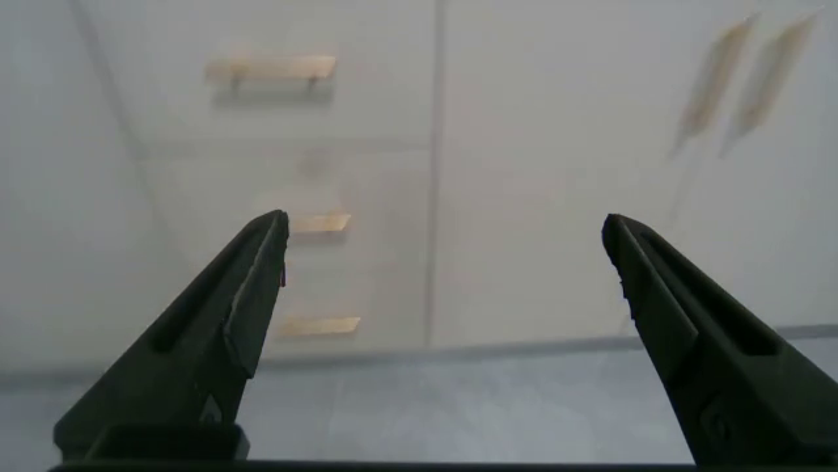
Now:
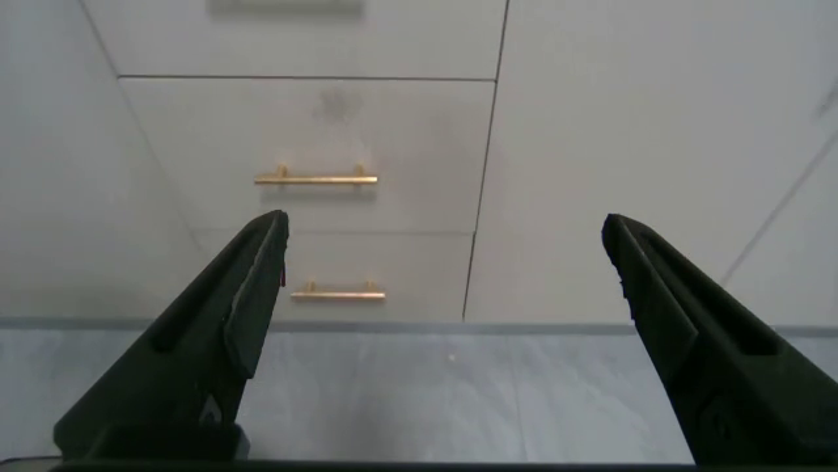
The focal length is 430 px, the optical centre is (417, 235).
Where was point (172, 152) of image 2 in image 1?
[173, 209]
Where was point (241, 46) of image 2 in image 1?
[237, 124]
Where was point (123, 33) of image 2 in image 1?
[144, 117]
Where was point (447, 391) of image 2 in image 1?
[415, 415]
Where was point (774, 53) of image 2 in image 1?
[629, 118]
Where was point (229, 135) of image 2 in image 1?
[223, 193]
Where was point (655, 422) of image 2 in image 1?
[597, 426]
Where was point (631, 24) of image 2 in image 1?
[526, 101]
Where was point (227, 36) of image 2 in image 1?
[226, 117]
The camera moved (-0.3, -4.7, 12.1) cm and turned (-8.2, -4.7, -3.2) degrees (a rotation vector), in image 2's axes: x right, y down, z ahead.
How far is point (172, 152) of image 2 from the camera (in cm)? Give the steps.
Same point in image 1: (173, 209)
Lens distortion: small
Without the rotation = (173, 209) rotated by (8.2, 4.7, 3.2) degrees = (217, 136)
Parallax in x = 217 - 172 = 45 px
Pixels from centre = 217 - 417 = -200 px
Depth = (focal length · move right - pixels from centre · move ahead) / parallax = (430 · (-0.3) - (-200) · 12.1) / 45 = (-129 - (-2420)) / 45 = 2291 / 45 = 50.9 cm
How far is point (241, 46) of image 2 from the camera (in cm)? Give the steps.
Same point in image 1: (237, 124)
Lens distortion: small
Without the rotation = (237, 124) rotated by (8.2, 4.7, 3.2) degrees = (278, 51)
Parallax in x = 278 - 241 = 37 px
Pixels from centre = 278 - 417 = -139 px
Depth = (focal length · move right - pixels from centre · move ahead) / parallax = (430 · (-0.3) - (-139) · 12.1) / 37 = (-129 - (-1681.9)) / 37 = 1552.9 / 37 = 42.0 cm
